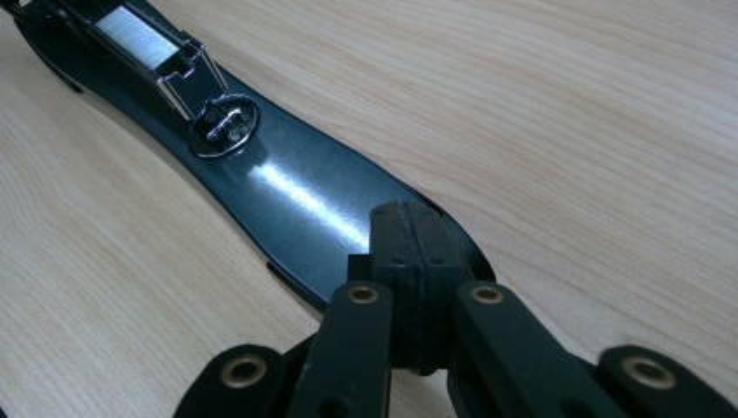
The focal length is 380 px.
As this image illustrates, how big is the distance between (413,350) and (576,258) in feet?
0.26

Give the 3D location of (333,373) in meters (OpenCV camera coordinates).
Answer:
(-0.005, 0.022, 0.051)

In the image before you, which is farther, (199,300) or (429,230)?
(199,300)

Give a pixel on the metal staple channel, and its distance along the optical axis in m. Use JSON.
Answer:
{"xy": [145, 42], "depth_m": 0.122}

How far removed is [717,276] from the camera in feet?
0.39

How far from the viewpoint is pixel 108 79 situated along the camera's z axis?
15.5 cm

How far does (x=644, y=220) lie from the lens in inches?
5.04

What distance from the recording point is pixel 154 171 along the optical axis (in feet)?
0.50

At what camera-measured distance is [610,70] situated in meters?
0.15

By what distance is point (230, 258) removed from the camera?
5.28 inches

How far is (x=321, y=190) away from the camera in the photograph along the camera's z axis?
116 millimetres

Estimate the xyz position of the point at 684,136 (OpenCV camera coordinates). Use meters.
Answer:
(0.118, -0.027, 0.140)

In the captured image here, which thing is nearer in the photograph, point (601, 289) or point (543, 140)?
point (601, 289)

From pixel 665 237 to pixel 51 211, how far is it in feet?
0.74

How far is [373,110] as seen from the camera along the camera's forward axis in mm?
156

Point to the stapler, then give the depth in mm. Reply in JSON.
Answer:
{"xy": [288, 194], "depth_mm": 126}

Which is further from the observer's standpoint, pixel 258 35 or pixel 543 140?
pixel 258 35

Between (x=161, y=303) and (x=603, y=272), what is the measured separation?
0.15 meters

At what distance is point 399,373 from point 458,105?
10.4 cm
